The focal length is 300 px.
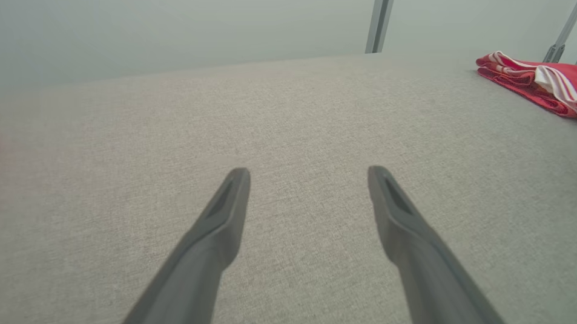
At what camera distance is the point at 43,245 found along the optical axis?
0.197 meters

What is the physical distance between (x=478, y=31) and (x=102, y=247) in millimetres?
1140

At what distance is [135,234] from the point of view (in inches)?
8.05

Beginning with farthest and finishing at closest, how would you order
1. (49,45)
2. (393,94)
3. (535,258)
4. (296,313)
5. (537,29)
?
(537,29) → (49,45) → (393,94) → (535,258) → (296,313)

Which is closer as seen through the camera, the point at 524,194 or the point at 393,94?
the point at 524,194

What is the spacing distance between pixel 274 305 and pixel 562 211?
25.4 cm

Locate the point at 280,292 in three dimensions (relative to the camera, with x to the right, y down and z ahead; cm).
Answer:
(-0.4, 7.6, 18.3)

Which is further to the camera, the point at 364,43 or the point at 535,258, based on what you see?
the point at 364,43

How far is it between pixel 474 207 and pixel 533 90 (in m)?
0.282

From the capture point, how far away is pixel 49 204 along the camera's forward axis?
0.220 meters

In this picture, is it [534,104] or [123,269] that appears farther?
[534,104]

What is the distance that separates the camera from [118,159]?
25.6cm

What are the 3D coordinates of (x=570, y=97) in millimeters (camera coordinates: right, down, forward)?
(365, -83, 347)

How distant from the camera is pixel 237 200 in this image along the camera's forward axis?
9.1 cm

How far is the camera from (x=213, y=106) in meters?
0.326

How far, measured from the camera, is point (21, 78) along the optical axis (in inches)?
24.00

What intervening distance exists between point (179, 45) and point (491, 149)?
639mm

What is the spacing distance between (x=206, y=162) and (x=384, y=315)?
6.69 inches

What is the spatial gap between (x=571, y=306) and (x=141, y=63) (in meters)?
0.771

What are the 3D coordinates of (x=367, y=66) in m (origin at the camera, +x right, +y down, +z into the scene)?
(0.121, -0.146, 0.444)

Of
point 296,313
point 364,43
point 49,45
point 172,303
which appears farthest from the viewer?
point 364,43

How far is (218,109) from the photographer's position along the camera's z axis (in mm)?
321

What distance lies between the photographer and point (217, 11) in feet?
2.116
